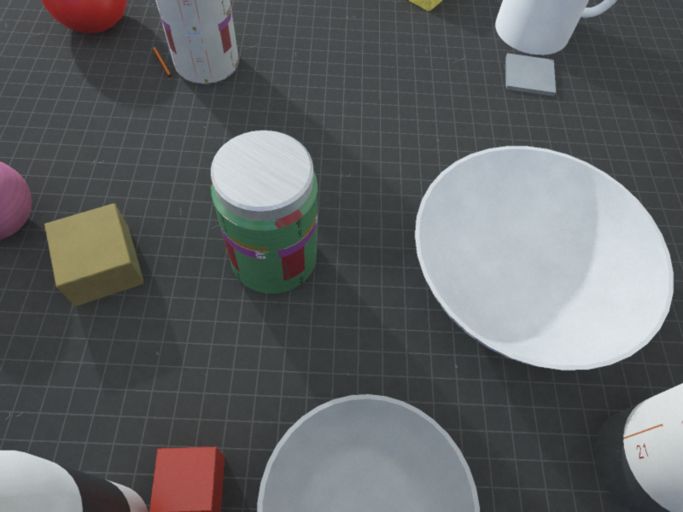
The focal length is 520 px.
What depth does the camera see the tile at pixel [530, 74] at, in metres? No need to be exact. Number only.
0.56
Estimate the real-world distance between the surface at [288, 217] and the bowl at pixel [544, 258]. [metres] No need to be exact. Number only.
0.24
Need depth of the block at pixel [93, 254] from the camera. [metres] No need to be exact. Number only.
0.39
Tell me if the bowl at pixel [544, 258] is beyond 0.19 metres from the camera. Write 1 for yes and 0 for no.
1
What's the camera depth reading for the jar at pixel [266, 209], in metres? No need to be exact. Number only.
0.32
